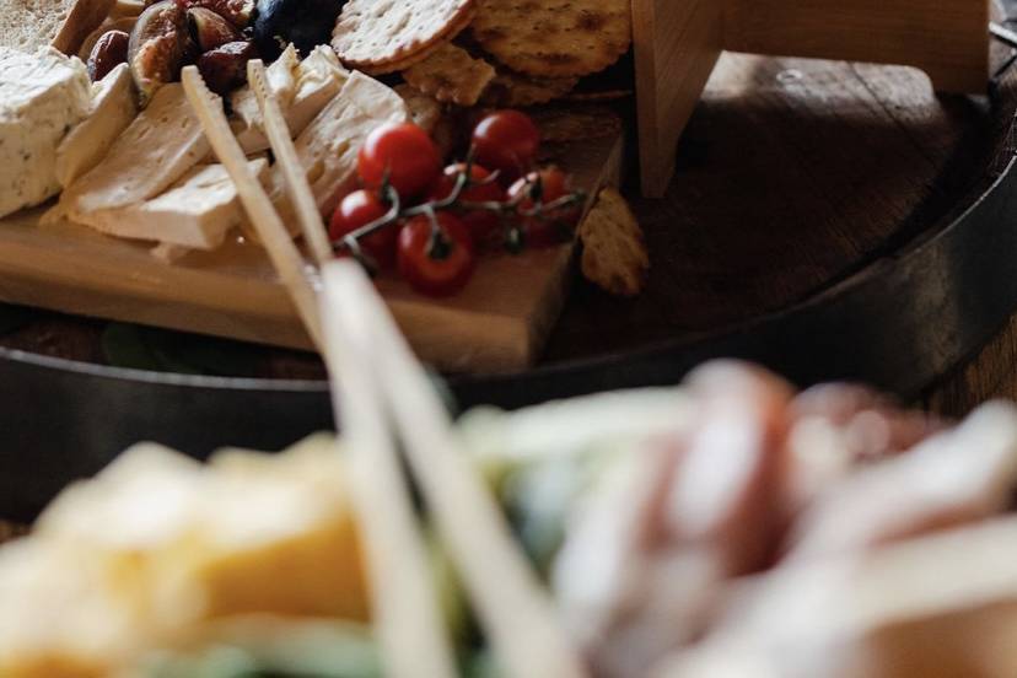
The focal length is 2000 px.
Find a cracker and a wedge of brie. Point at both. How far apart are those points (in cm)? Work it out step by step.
Cracker: at (613, 246), depth ≈ 80.6 cm
Wedge of brie: at (182, 211), depth ≈ 78.3 cm
Gap across the image ≈ 17.1 cm
Depth gap = 80.6 − 78.3 = 2.3 cm
Distance = √(gap across the image² + depth gap²) = √(17.1² + 2.3²) = 17.3 cm
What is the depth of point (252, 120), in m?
0.841
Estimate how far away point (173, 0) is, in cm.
92.9
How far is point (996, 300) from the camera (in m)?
0.766
